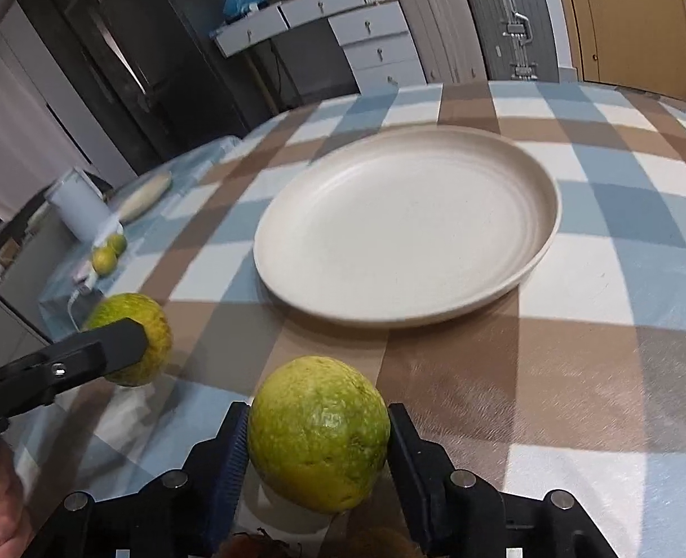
### How far away does the empty cream plate at (x=406, y=227) sit from the point where this was shot in cm? Digits only.
21.7

### Nearer to camera: the green fruit at (x=149, y=328), or the smoother yellow-green fruit at (x=318, y=418)?
smoother yellow-green fruit

### What depth would a depth sensor at the camera report for the white cup at (x=79, y=210) in cm? Digits only.
78.8

### For point (x=68, y=433) and point (x=552, y=441), which is farther from the camera?
point (x=68, y=433)

### Is point (x=300, y=419) farther from the camera than point (x=237, y=335)?
nope

### Which one's nearer, point (x=455, y=499) or point (x=283, y=468)?
point (x=455, y=499)

